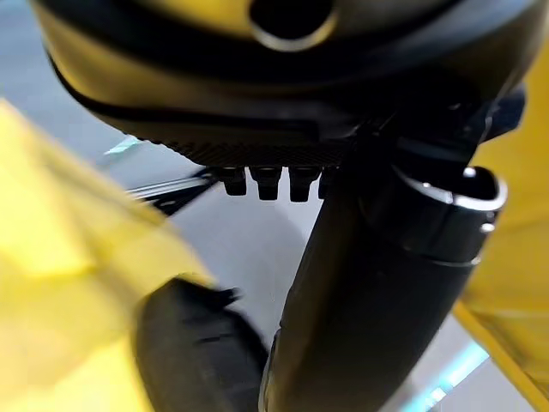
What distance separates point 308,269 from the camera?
6.5 centimetres

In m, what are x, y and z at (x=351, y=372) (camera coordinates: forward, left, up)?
(0.066, -0.016, -0.039)

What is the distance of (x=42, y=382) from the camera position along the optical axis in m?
0.12

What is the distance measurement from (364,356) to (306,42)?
2.65 inches

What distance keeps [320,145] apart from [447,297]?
4.3 cm

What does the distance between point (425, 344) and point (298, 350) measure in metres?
0.03

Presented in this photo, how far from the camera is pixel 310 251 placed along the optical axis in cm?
6.5

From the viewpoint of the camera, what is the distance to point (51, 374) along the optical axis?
12.3 cm

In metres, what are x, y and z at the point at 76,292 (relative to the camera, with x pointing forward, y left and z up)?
(0.162, 0.133, -0.047)

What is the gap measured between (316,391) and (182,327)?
0.11 m

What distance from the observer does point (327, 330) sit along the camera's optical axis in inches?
2.43

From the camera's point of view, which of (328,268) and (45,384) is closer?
(328,268)

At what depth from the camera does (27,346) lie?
0.400 ft

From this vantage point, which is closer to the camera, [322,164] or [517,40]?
[517,40]

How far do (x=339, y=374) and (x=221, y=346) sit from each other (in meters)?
0.12

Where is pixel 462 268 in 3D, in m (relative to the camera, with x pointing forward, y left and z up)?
(0.050, -0.034, -0.010)

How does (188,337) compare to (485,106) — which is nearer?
(485,106)

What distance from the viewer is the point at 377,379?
2.59 inches

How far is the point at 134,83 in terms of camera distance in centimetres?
5.0

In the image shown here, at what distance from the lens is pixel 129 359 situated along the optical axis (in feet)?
0.51

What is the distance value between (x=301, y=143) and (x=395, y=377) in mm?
62

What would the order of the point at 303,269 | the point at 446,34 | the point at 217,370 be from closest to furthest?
1. the point at 446,34
2. the point at 303,269
3. the point at 217,370

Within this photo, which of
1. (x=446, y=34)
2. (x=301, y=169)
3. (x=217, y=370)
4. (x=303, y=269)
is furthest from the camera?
(x=217, y=370)
